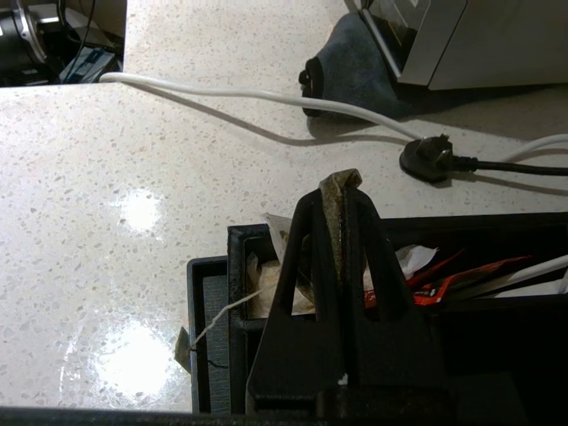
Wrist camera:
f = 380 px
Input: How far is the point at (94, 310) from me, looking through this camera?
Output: Its depth is about 0.223 m.
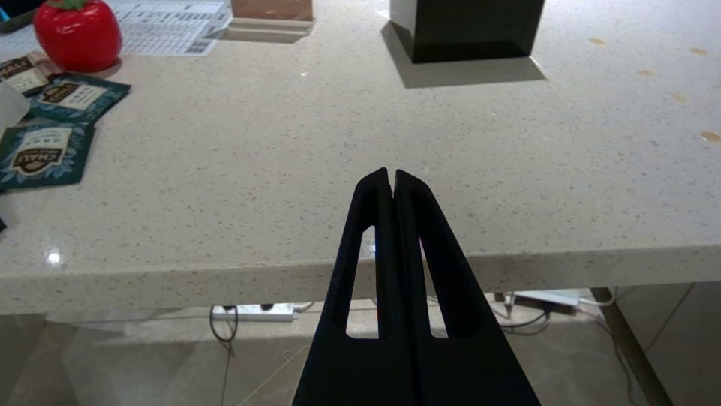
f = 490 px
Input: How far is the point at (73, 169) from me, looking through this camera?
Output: Its depth is about 0.384 m.
